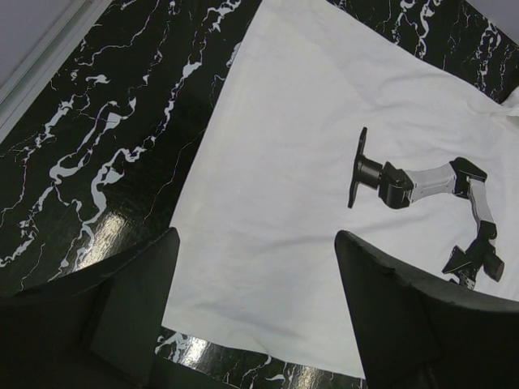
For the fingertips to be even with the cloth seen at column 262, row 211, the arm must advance 15.2 cm.
